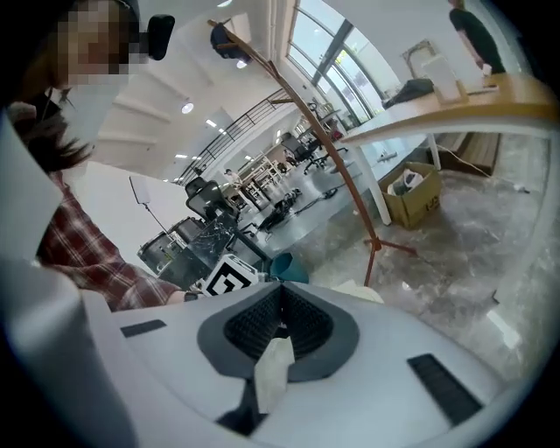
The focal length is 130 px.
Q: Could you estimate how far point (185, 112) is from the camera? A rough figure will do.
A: I'd say 404 centimetres.
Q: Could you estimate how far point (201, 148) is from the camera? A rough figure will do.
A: I'd say 551 centimetres.
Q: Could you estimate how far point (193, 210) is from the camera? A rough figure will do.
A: I'd say 167 centimetres.
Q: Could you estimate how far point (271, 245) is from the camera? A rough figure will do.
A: I'd say 137 centimetres.
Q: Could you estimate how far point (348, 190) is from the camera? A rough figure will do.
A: I'd say 118 centimetres.
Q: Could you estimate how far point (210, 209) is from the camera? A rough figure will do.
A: I'd say 177 centimetres.
